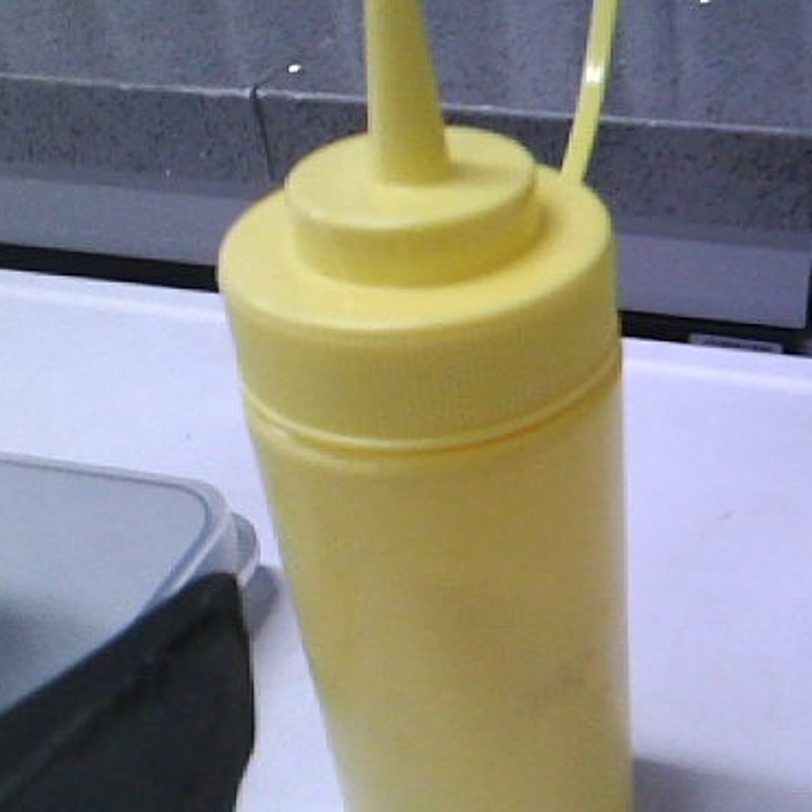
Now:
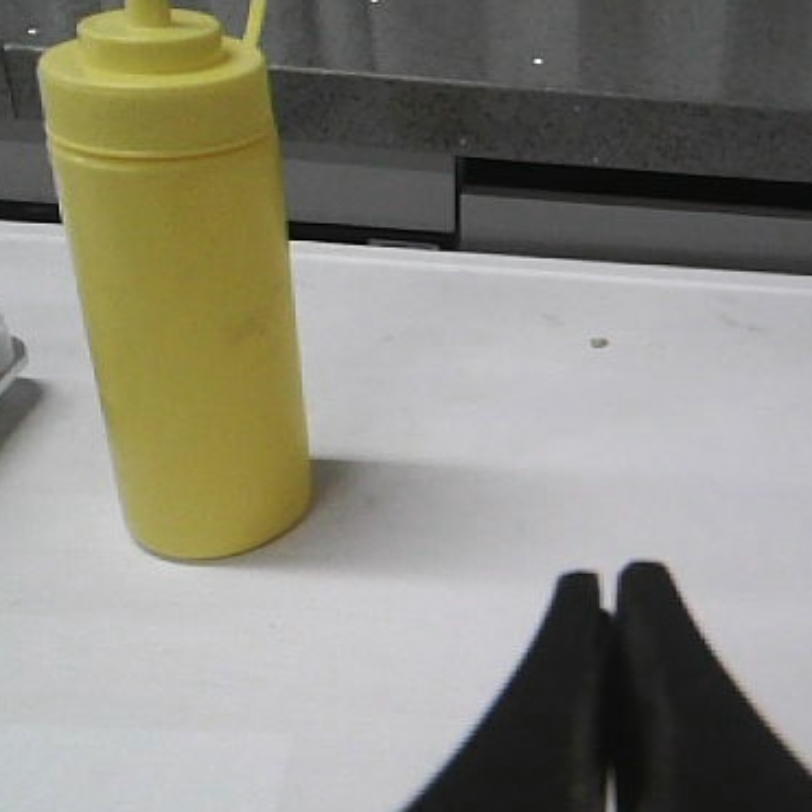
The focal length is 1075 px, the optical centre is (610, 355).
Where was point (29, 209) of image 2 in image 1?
hidden
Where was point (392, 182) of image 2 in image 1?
[728, 260]
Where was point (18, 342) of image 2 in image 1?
[247, 529]
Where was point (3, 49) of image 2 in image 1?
[256, 95]
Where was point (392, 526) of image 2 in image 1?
out of view
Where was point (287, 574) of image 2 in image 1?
out of view
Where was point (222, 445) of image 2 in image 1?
out of view
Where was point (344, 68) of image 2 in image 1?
[678, 116]
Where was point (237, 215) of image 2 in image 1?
[554, 524]
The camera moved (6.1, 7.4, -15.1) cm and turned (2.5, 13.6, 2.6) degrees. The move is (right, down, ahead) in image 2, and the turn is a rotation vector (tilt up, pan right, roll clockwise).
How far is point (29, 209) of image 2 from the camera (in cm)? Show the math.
In image 1: hidden, so can't triangulate
Depth by eye ≈ 59.0 cm
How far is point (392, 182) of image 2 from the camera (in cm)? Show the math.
In image 1: (728, 260)
Lens distortion: small
With the camera's turn undone = (728, 260) rotated by (-2.5, -13.6, -2.6) degrees = (468, 308)
Disparity in y = 308 - 182 = 126 px
Pixels from centre = 308 - 355 = -47 px
Depth = (focal length · move down - pixels from centre · move ahead) / disparity = (1075 · 7.4 - (-47) · (-15.1)) / 126 = (7955 - 709.7) / 126 = 7245.3 / 126 = 57.5 cm
